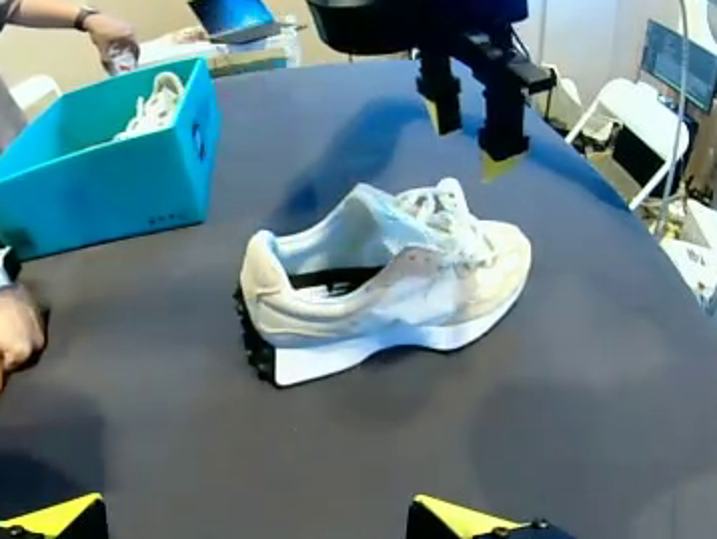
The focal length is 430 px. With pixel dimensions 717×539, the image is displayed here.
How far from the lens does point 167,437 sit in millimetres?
301

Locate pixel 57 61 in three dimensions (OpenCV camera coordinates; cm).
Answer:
(-164.0, -134.9, 182.6)

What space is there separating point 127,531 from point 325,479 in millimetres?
160

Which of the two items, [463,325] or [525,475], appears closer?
[525,475]

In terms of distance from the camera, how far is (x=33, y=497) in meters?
0.24

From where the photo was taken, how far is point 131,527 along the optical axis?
24.0 centimetres

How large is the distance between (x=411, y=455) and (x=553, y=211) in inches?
15.96

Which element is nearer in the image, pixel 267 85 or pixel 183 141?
pixel 183 141

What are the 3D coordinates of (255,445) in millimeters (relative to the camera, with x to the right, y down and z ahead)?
(-77, 137, 302)

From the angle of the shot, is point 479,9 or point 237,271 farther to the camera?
point 237,271

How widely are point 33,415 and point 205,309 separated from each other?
0.21 metres

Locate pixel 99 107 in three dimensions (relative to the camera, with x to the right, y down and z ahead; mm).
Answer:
(-471, -339, 668)

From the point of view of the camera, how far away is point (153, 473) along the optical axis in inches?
10.88

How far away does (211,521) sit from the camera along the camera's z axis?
0.832 ft

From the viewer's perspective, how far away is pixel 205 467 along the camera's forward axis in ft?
0.94

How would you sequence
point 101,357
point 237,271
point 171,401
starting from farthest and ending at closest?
point 237,271 → point 101,357 → point 171,401

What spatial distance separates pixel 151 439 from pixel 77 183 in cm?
32.7

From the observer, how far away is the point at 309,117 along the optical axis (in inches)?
29.42

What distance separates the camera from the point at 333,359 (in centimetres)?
34.2

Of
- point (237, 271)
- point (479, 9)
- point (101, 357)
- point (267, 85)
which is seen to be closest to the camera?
point (479, 9)

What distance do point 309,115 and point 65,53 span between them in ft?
7.14

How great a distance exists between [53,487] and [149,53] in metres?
1.94

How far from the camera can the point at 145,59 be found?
5.100ft
